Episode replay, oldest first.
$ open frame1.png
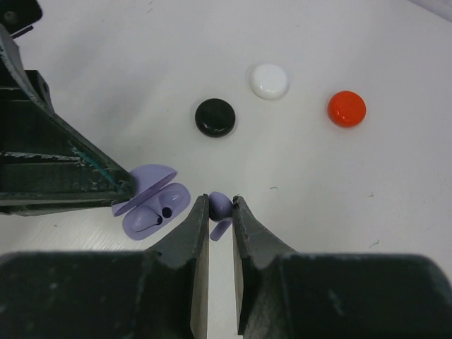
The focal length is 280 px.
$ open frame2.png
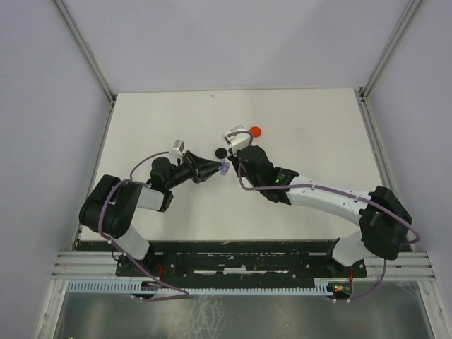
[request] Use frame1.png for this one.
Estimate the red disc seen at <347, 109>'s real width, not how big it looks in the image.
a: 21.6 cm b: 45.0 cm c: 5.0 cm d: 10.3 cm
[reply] c
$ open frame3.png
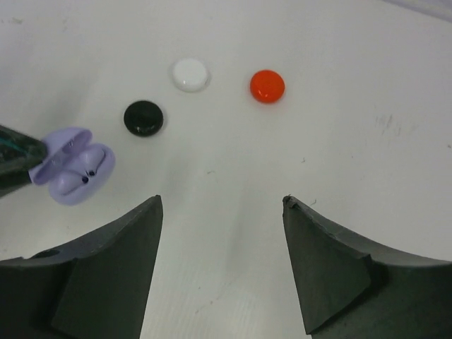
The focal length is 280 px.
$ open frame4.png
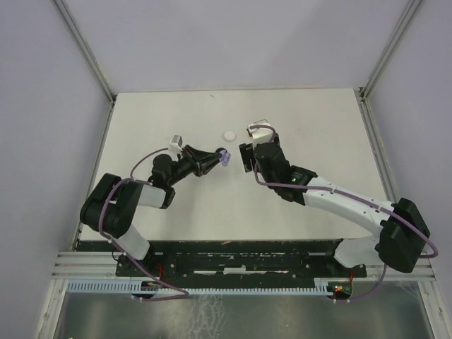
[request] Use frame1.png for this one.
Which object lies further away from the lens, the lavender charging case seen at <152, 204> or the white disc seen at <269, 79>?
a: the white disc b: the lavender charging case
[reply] a
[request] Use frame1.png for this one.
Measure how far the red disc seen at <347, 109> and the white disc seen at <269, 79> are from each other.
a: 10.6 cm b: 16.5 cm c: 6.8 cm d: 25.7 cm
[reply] a
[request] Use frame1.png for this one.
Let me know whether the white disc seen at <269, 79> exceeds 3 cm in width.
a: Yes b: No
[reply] a
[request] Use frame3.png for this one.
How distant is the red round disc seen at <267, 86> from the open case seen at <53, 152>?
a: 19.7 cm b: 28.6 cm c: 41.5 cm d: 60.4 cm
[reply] b
